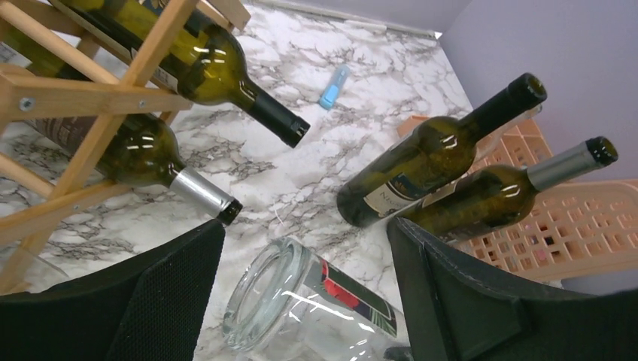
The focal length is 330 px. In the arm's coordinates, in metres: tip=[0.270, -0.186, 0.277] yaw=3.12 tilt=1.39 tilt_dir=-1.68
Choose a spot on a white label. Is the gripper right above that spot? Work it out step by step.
White label: pixel (169, 80)
Going straight down, the gripper lands at: (208, 305)
Gap right in the picture ≈ -0.083 m
Gap up in the picture ≈ 0.161 m
Picture right, in the arm's axes = (cos(yaw), sin(yaw)) = (cos(3.12), sin(3.12)) = (-1.000, 0.022)
Picture up, in the arm's axes = (-sin(yaw), cos(yaw)) = (-0.022, -1.000)
Move = gap right × picture right + gap up × picture up = -0.083 × (-1.000, 0.022) + 0.161 × (-0.022, -1.000) = (0.079, -0.163) m
Goal = tip + move = (0.270, -0.186) + (0.079, -0.163) = (0.349, -0.349) m
Distance to move = √(0.079² + (-0.163)²) = 0.181 m
Lined up (within 0.02 m)? 0.181 ≥ 0.02, so no
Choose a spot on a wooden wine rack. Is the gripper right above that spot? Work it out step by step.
Wooden wine rack: pixel (36, 97)
Going straight down, the gripper lands at: (208, 305)
Gap right in the picture ≈ -0.129 m
Gap up in the picture ≈ 0.061 m
Picture right, in the arm's axes = (cos(yaw), sin(yaw)) = (cos(3.12), sin(3.12)) = (-1.000, 0.022)
Picture up, in the arm's axes = (-sin(yaw), cos(yaw)) = (-0.022, -1.000)
Move = gap right × picture right + gap up × picture up = -0.129 × (-1.000, 0.022) + 0.061 × (-0.022, -1.000) = (0.128, -0.064) m
Goal = tip + move = (0.270, -0.186) + (0.128, -0.064) = (0.398, -0.250) m
Distance to move = √(0.128² + (-0.064)²) = 0.143 m
Lined up (within 0.02 m)? 0.143 ≥ 0.02, so no
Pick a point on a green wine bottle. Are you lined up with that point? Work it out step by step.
Green wine bottle: pixel (488, 203)
Going straight down, the gripper lands at: (208, 305)
Gap right in the picture ≈ 0.260 m
Gap up in the picture ≈ 0.100 m
Picture right, in the arm's axes = (cos(yaw), sin(yaw)) = (cos(3.12), sin(3.12)) = (-1.000, 0.022)
Picture up, in the arm's axes = (-sin(yaw), cos(yaw)) = (-0.022, -1.000)
Move = gap right × picture right + gap up × picture up = 0.260 × (-1.000, 0.022) + 0.100 × (-0.022, -1.000) = (-0.262, -0.094) m
Goal = tip + move = (0.270, -0.186) + (-0.262, -0.094) = (0.008, -0.280) m
Distance to move = √((-0.262)² + (-0.094)²) = 0.278 m
Lined up (within 0.02 m)? 0.278 ≥ 0.02, so no
